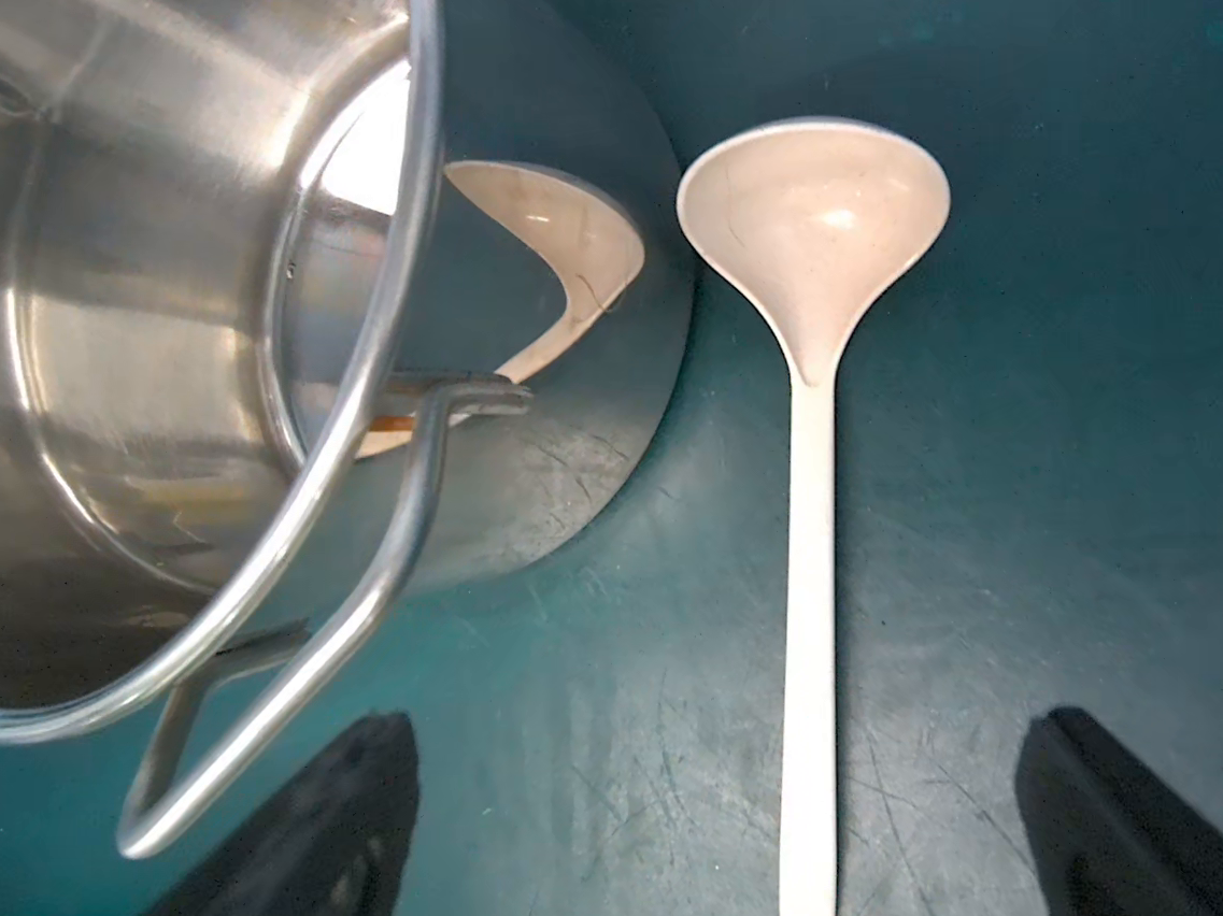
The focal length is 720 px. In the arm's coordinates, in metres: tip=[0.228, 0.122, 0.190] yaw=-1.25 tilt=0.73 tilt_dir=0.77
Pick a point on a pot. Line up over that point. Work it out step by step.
Pot: pixel (190, 234)
Going straight down, the gripper lands at: (890, 598)
Offset right in the picture ≈ -0.316 m
Offset up in the picture ≈ 0.149 m
Picture right, in the arm's axes = (cos(yaw), sin(yaw)) = (cos(-1.25), sin(-1.25)) = (0.315, -0.949)
Picture up, in the arm's axes = (-sin(yaw), cos(yaw)) = (0.949, 0.315)
Move = offset right × picture right + offset up × picture up = -0.316 × (0.315, -0.949) + 0.149 × (0.949, 0.315) = (0.042, 0.347) m
New position = tip + move = (0.228, 0.122) + (0.042, 0.347) = (0.270, 0.469) m
Distance to move = √(0.042² + 0.347²) = 0.350 m
Lined up to begin with (within 0.02 m)? 0.350 ≥ 0.02, so no
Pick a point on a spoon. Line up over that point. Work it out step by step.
Spoon: pixel (814, 203)
Going straight down, the gripper lands at: (890, 598)
Offset right in the picture ≈ -0.015 m
Offset up in the picture ≈ 0.128 m
Picture right, in the arm's axes = (cos(yaw), sin(yaw)) = (cos(-1.25), sin(-1.25)) = (0.315, -0.949)
Picture up, in the arm's axes = (-sin(yaw), cos(yaw)) = (0.949, 0.315)
Move = offset right × picture right + offset up × picture up = -0.015 × (0.315, -0.949) + 0.128 × (0.949, 0.315) = (0.117, 0.055) m
New position = tip + move = (0.228, 0.122) + (0.117, 0.055) = (0.345, 0.177) m
Distance to move = √(0.117² + 0.055²) = 0.129 m
Lined up to begin with (within 0.02 m)? 0.129 ≥ 0.02, so no
